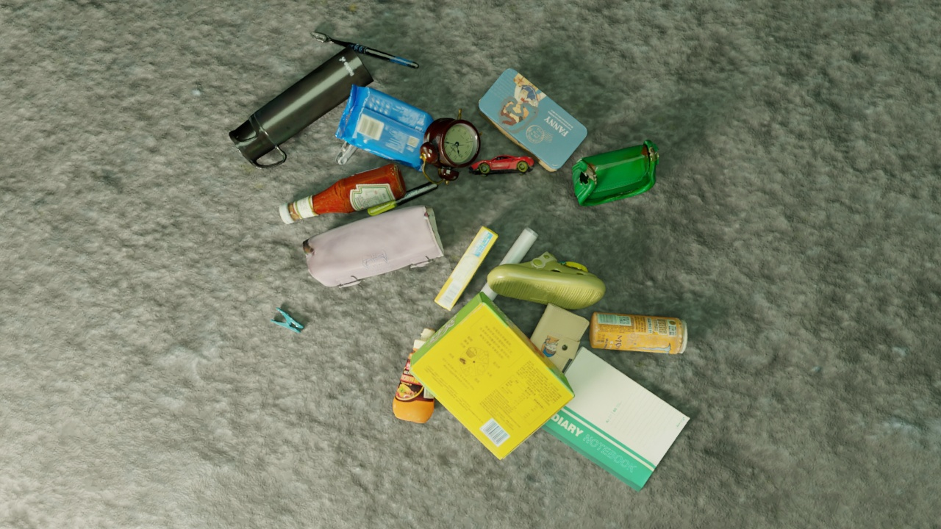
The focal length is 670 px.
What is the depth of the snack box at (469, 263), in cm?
107.2
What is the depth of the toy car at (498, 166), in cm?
109.2
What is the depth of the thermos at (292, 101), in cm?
109.7
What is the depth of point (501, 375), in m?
0.999
